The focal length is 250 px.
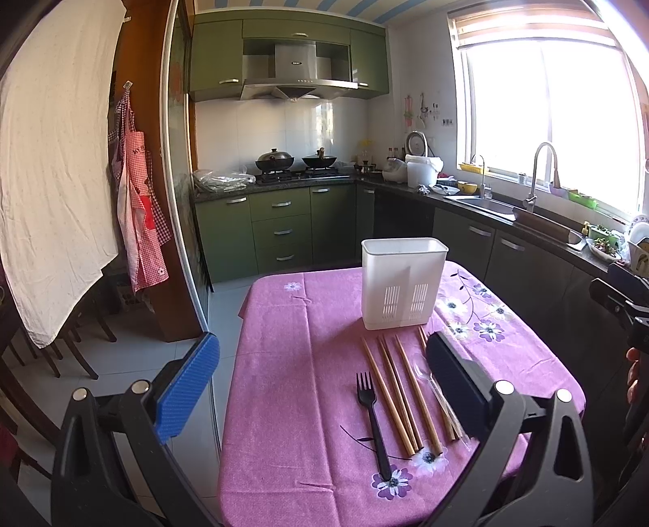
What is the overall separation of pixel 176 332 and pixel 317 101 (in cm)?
233.4

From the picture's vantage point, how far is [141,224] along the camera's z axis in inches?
37.11

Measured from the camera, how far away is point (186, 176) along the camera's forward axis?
4.962 ft

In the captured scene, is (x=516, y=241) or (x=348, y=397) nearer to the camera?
(x=348, y=397)

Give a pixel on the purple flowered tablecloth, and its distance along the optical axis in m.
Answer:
(293,365), 0.378 m

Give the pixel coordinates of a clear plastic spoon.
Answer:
(424, 370)

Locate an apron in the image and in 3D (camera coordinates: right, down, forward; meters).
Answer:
[140,219], at (-0.850, -0.220, 0.934)

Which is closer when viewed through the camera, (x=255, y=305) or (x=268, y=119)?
(x=255, y=305)

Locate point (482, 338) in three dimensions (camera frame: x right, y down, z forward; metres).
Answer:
(0.309, 0.140, 0.394)

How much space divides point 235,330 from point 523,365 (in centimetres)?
153.6

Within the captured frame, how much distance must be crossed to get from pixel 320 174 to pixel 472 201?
127.7 cm

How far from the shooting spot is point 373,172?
2.085 meters

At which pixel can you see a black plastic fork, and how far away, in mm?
[371, 422], 277 mm

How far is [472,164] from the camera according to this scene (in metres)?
1.469

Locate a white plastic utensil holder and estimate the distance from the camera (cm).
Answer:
(403, 281), 40.0 cm

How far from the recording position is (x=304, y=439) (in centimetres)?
25.9

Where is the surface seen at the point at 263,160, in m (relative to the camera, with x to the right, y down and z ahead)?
(-0.460, -0.836, 1.826)

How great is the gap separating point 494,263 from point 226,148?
2190 mm

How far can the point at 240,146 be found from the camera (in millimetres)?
1989

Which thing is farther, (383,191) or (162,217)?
(383,191)

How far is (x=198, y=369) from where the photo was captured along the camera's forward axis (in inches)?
3.61

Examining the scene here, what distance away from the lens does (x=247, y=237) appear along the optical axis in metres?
1.848
